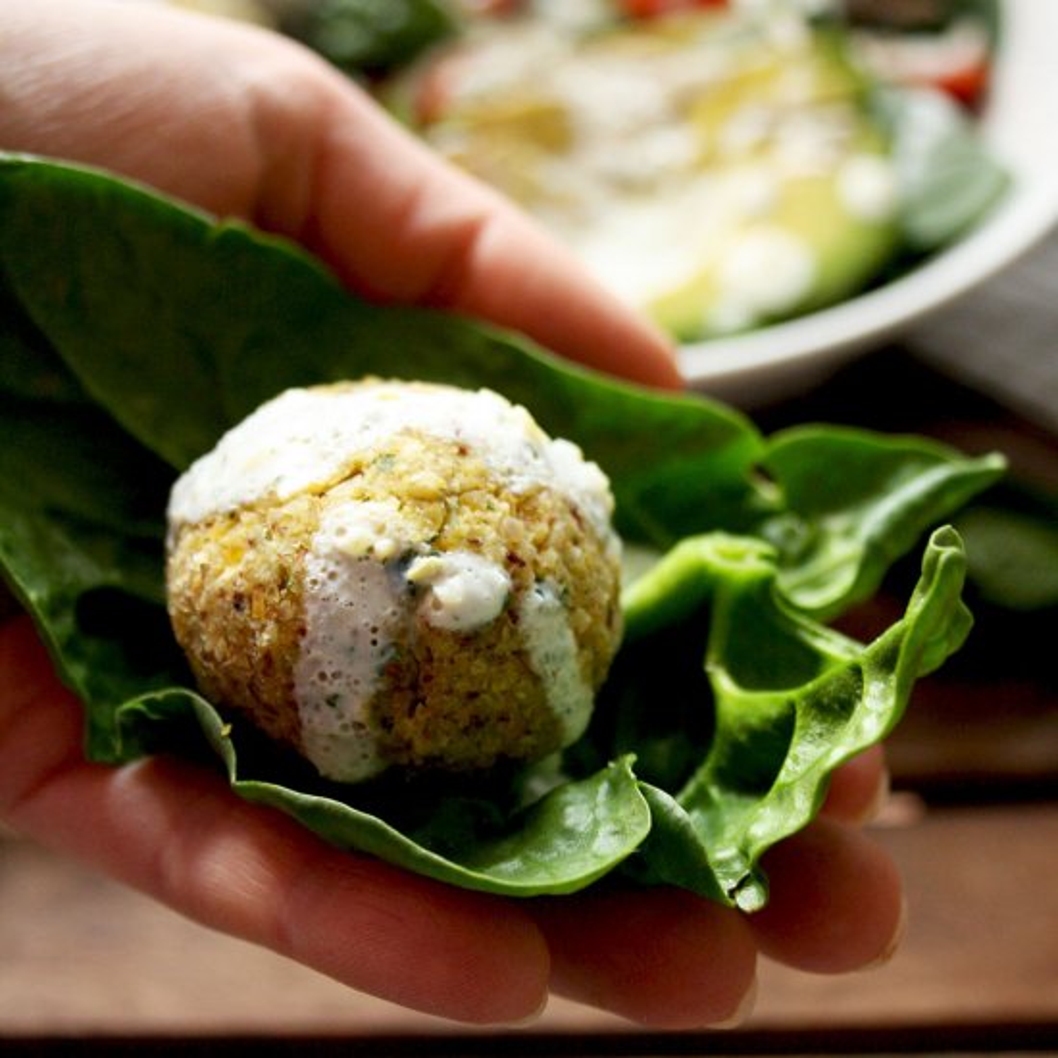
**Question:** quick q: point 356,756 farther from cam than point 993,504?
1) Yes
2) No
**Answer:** 2)

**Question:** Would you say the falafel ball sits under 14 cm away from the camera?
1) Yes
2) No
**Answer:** 2)

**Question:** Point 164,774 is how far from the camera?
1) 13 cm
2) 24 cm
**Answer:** 2)

